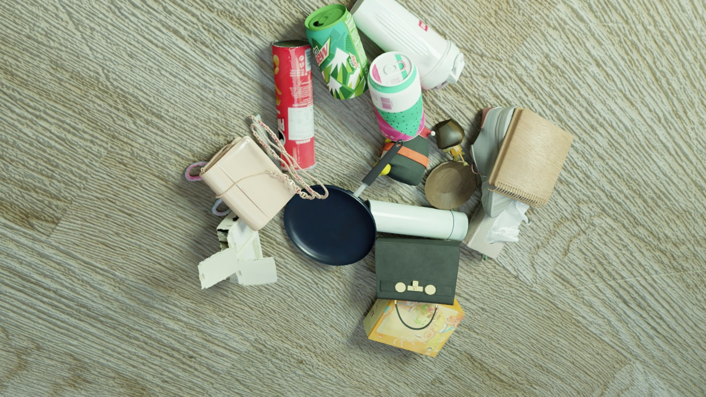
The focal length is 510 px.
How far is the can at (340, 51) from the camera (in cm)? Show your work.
Opposite edges: (322, 7), (355, 96)
True size ≈ 16.5 cm
Size in the image = √((355 - 322)² + (96 - 7)²) = 95 px
Distance = focal length · true size / size in the image = 510 · 16.5 / 95 = 88.6 cm
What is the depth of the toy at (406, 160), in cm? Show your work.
Opposite edges: (379, 175), (434, 133)
True size ≈ 13.6 cm
Size in the image = √((434 - 379)² + (175 - 133)²) = 69 px
Distance = focal length · true size / size in the image = 510 · 13.6 / 69 = 100.5 cm
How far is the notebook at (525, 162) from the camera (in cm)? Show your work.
Opposite edges: (545, 119), (515, 200)
True size ≈ 17.7 cm
Size in the image = √((545 - 515)² + (200 - 119)²) = 86 px
Distance = focal length · true size / size in the image = 510 · 17.7 / 86 = 105.0 cm
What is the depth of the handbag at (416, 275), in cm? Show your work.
Opposite edges: (374, 269), (458, 269)
True size ≈ 18.1 cm
Size in the image = 458 - 374 = 84 px
Distance = focal length · true size / size in the image = 510 · 18.1 / 84 = 109.9 cm
